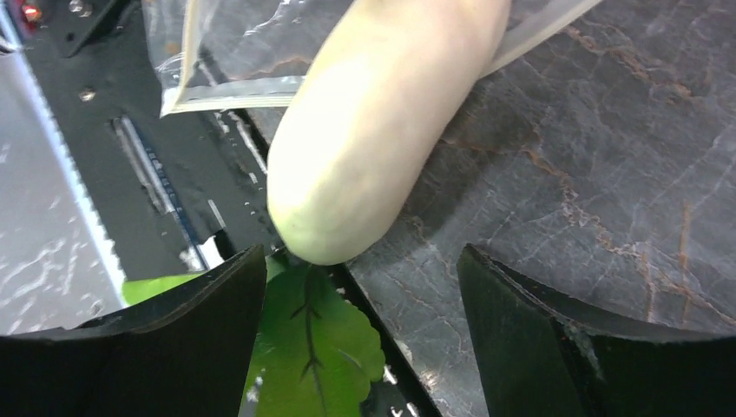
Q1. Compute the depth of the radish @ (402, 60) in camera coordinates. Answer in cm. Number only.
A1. 11.0

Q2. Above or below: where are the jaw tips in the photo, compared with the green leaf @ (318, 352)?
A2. above

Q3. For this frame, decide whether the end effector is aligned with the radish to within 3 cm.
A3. nope

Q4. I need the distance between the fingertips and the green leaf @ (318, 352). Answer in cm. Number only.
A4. 4.8

